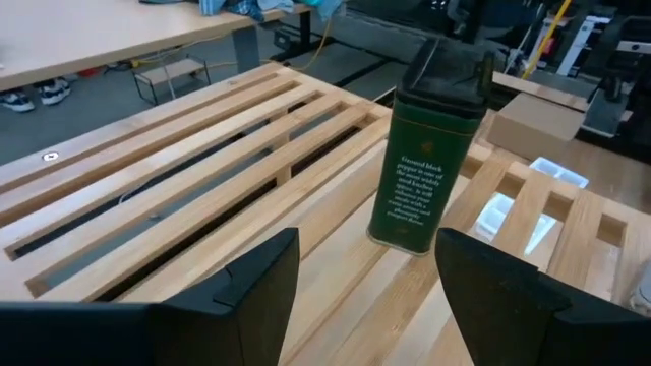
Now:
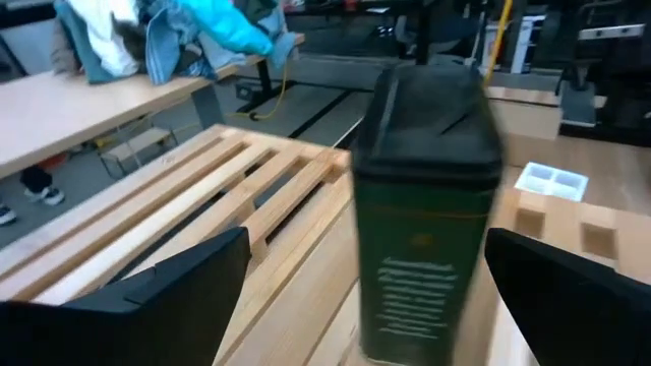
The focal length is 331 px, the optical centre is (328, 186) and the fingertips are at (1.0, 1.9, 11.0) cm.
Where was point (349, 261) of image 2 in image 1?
[370, 180]
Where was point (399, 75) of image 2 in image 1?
[437, 45]
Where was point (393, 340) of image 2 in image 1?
[393, 222]
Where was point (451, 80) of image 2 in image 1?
[470, 55]
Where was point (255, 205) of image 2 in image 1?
[290, 137]
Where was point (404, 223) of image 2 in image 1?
[419, 134]
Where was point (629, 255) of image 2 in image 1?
[576, 218]
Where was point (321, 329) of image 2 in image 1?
[343, 218]
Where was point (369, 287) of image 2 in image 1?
[388, 177]
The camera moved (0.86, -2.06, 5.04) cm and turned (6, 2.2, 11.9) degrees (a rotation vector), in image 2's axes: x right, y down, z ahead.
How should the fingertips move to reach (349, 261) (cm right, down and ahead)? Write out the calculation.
In image 1: (370, 180)
Lens distortion: small
Without the rotation = (370, 180) rotated by (-6, -2.2, -11.9) degrees = (359, 207)
Disparity in y = 207 - 261 = -54 px
Pixels from centre = 207 - 186 = 21 px
Depth = (focal length * move down - pixels from centre * move ahead) / disparity = (331 * (-2.06) - 21 * 5.04) / (-54) = (-681.86 - 105.84) / (-54) = -787.7 / (-54) = 14.6 cm
Right of the camera = (x - centre x) * depth / focal length = (349 - 328) * 14.6 / 331 = 0.9 cm
Down from the camera = (y - centre y) * depth / focal length = (261 - 186) * 14.6 / 331 = 3.3 cm
From the fingertips = (right, down, depth) - fingertips = (0.9, 3.3, 14.6) - (1.0, 1.9, 11.0) = (-0.1, 1.4, 3.6) cm
Is that point where the fingertips would close? no
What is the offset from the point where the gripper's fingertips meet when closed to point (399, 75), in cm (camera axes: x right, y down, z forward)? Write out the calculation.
In image 1: (437, 45)
Lens distortion: small
Without the rotation = (437, 45) rotated by (-6, -2.2, -11.9) degrees = (393, 68)
Disparity in y = 68 - 75 = -7 px, too small to triangulate
Depth: about 10.1 cm
Right of the camera = (x - centre x) * depth / focal length = (399 - 328) * 10.1 / 331 = 2.2 cm
Down from the camera = (y - centre y) * depth / focal length = (75 - 186) * 10.1 / 331 = -3.4 cm
From the fingertips = (right, down, depth) - fingertips = (2.2, -3.4, 10.1) - (1.0, 1.9, 11.0) = (1.2, -5.3, -0.9) cm
Is that point where the fingertips would close? no
